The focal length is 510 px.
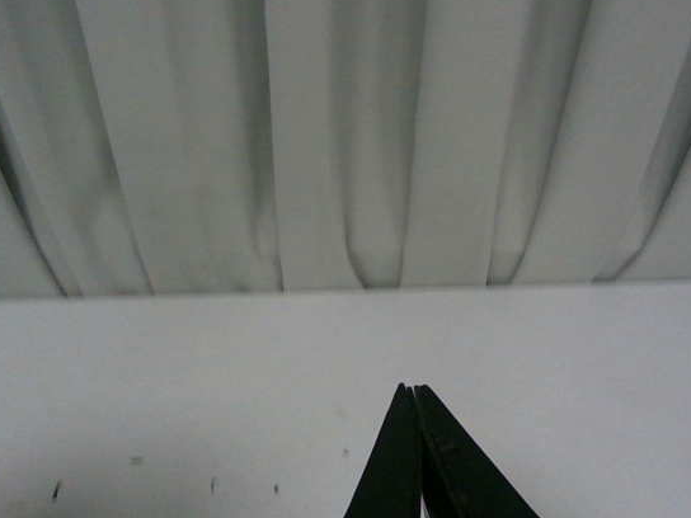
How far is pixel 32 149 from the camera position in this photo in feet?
1.47

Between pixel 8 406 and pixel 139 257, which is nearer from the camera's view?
pixel 8 406

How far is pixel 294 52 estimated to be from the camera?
400mm

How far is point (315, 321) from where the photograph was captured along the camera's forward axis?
53.6cm

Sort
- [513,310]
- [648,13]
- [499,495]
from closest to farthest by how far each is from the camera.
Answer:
[499,495]
[648,13]
[513,310]

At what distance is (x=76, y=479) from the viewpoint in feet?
1.23

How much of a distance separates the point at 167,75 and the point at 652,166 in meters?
0.44

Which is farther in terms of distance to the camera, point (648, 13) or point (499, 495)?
point (648, 13)

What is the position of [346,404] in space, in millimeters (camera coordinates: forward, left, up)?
(442, -1, -129)

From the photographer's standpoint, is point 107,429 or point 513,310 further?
point 513,310

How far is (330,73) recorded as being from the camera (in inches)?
16.37

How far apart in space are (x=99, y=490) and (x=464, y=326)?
358 millimetres

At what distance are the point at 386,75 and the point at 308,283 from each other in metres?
0.23

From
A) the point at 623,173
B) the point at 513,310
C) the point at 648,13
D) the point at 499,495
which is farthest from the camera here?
the point at 513,310

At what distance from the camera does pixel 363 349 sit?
1.639 feet

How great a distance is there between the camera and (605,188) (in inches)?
18.39

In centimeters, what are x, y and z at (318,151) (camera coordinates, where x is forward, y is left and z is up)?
(44.9, 2.4, 9.4)

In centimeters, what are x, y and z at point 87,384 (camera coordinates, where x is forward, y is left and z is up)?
(46.8, 24.1, -11.7)

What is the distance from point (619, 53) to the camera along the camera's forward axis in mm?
397

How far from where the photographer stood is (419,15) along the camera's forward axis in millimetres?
408

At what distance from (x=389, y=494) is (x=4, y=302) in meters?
0.63

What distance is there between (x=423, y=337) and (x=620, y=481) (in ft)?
0.70

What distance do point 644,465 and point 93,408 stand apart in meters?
0.46
